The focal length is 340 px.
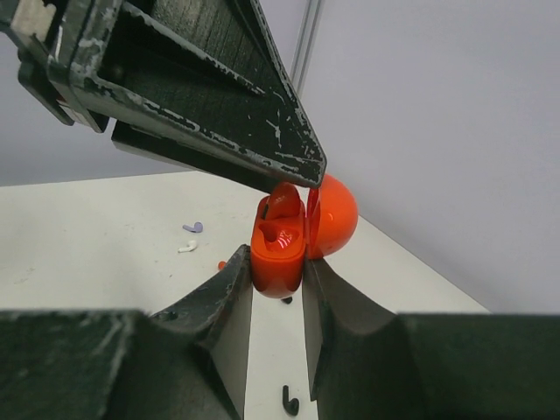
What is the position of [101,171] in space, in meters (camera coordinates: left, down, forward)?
(0.376, -0.087, 0.709)

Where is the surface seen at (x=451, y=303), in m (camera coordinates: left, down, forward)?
(-0.274, 0.146, 0.542)

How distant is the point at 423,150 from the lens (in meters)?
0.624

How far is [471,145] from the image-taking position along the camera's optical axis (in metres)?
0.558

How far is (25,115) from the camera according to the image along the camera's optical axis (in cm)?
58.3

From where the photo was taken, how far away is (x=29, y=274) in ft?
1.337

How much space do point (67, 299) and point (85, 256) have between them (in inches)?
3.03

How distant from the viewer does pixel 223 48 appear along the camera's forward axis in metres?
0.107

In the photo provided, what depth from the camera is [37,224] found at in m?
0.484

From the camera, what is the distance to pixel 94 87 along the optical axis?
0.083m

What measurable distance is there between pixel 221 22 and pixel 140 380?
0.346 ft

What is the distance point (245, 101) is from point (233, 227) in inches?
19.07

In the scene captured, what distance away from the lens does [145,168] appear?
2.512 ft

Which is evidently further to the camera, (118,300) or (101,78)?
(118,300)

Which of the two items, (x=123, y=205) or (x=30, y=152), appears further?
(x=30, y=152)

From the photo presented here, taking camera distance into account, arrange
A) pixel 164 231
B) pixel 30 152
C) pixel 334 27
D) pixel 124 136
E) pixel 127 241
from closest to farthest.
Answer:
pixel 124 136 → pixel 127 241 → pixel 164 231 → pixel 30 152 → pixel 334 27

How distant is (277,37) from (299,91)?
139 mm
